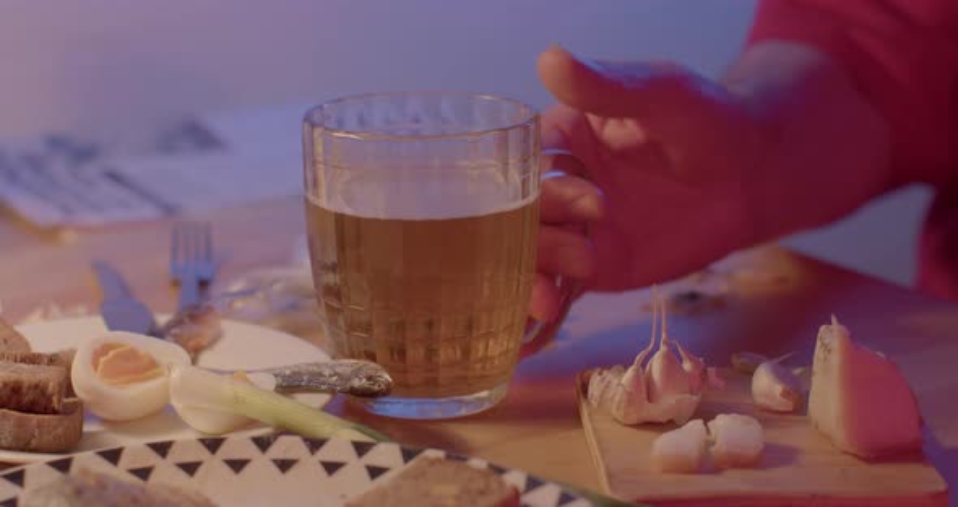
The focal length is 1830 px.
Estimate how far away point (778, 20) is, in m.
1.13
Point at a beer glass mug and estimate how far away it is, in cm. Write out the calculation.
Location: (427, 242)
Edges: (405, 93), (453, 415)
Span in the image = √((453 - 405)² + (415 - 93)²) = 326 px
Real span ≈ 13.3 cm
Distance from the camera = focal length · real span / span in the image = 1830 · 13.3 / 326 = 74.7 cm
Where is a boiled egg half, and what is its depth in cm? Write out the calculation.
Location: (125, 374)
Edges: (73, 385), (189, 361)
Span in the image = √((189 - 73)² + (385 - 361)²) = 118 px
Real span ≈ 4.7 cm
Distance from the camera = focal length · real span / span in the image = 1830 · 4.7 / 118 = 72.9 cm
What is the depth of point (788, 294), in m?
0.93
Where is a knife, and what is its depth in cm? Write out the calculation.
Location: (322, 377)
Edges: (210, 369), (392, 379)
Span in the image = √((392 - 210)² + (379 - 369)²) = 182 px
Real span ≈ 7.2 cm
Distance from the camera = focal length · real span / span in the image = 1830 · 7.2 / 182 = 72.4 cm
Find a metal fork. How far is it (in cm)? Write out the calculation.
Location: (192, 260)
Edges: (190, 304), (192, 223)
Span in the image = √((192 - 190)² + (304 - 223)²) = 81 px
Real span ≈ 4.4 cm
Distance from the camera = focal length · real span / span in the image = 1830 · 4.4 / 81 = 99.4 cm
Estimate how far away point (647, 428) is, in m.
0.73
